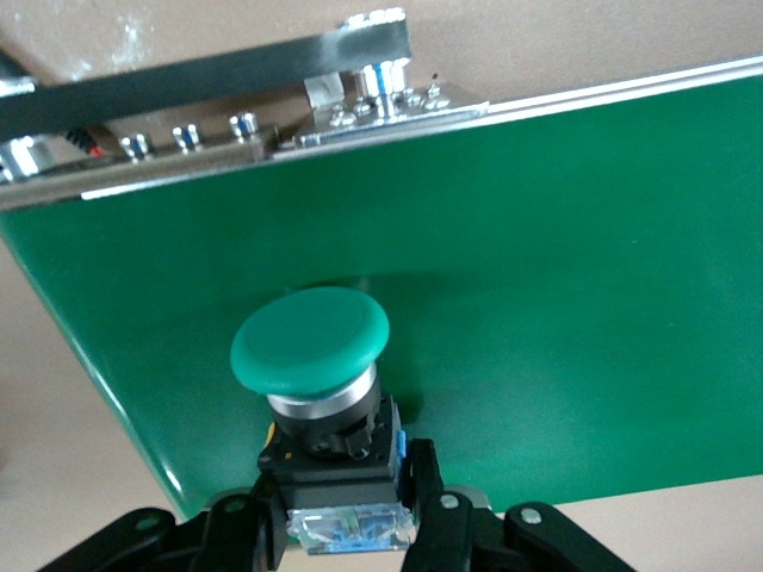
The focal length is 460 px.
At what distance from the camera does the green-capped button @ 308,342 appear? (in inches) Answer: 4.4
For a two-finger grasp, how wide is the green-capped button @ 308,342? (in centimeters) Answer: 3.9
